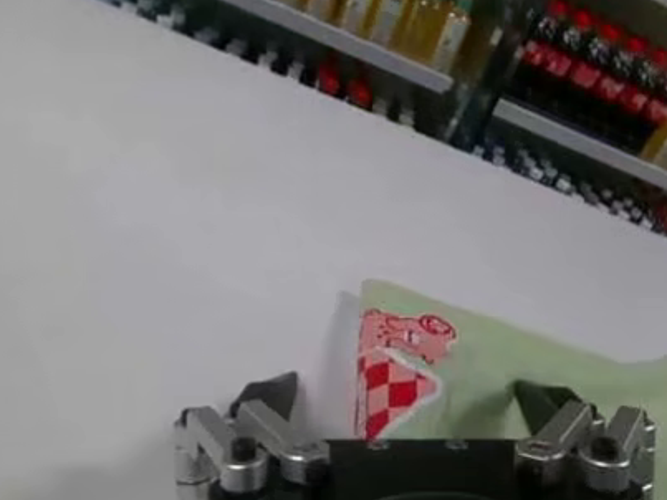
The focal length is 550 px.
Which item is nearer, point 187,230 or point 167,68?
point 187,230

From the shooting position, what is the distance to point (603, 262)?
1.593 ft

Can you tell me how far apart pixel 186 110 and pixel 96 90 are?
0.060m

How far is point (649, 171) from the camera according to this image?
51.06 inches

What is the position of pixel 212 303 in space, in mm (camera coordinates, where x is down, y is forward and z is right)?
(25, 258, -55)

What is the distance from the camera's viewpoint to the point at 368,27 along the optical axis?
3.959 ft

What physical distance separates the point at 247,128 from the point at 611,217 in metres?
0.421

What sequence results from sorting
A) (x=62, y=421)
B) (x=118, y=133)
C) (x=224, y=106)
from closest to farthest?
(x=62, y=421), (x=118, y=133), (x=224, y=106)

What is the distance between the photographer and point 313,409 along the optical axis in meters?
0.228

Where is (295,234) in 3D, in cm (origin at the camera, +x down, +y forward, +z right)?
(-0.9, 33.1, -2.2)

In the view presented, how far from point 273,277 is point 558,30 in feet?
3.818

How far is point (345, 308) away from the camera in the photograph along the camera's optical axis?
0.952ft

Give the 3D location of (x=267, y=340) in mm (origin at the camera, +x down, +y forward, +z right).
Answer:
(41, 252, -30)

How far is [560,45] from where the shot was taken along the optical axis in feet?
3.954

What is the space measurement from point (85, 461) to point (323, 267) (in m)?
0.165

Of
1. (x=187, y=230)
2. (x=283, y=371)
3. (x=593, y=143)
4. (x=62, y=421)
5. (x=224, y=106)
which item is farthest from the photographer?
(x=593, y=143)

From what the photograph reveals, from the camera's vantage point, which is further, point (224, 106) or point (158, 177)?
point (224, 106)

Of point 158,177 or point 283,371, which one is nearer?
point 283,371

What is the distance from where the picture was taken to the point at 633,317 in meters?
0.418

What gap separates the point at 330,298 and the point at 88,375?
127mm

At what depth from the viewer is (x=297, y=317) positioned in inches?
10.71

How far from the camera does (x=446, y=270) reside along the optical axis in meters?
0.364

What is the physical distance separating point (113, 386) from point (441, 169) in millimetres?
378
